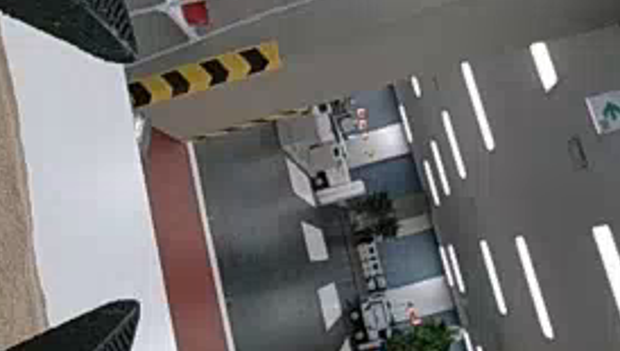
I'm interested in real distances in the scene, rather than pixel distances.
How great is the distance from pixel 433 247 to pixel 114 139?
12.74 metres

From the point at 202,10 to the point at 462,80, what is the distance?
18.554 ft

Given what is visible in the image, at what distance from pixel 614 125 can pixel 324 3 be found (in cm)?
187.0

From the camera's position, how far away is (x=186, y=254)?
279.4cm

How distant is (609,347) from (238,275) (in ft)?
10.78

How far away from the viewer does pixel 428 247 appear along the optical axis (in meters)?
12.65

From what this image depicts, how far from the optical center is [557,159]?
167.23 inches

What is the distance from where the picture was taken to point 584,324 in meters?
4.60

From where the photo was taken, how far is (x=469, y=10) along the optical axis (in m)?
2.19

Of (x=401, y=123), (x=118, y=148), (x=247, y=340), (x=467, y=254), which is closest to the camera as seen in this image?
(x=118, y=148)

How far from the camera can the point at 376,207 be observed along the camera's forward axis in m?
12.87

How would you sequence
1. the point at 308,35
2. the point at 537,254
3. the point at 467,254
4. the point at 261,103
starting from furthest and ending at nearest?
the point at 467,254, the point at 537,254, the point at 261,103, the point at 308,35

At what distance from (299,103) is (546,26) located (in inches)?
54.87

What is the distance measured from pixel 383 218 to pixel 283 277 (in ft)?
26.82

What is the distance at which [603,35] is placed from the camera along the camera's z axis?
3.00m

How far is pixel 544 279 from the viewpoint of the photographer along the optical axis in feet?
18.19

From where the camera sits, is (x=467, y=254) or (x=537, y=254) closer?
(x=537, y=254)

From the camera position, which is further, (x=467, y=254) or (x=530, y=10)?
(x=467, y=254)

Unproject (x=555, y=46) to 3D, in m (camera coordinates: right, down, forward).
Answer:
(1.892, -0.994, 3.694)

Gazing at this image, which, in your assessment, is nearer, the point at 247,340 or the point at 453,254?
the point at 247,340

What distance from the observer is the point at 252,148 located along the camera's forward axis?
519.9 centimetres

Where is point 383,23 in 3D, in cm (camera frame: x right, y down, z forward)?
(32.4, -66.6, 214.8)

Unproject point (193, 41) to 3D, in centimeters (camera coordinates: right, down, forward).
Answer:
(-51.6, -59.4, 221.0)
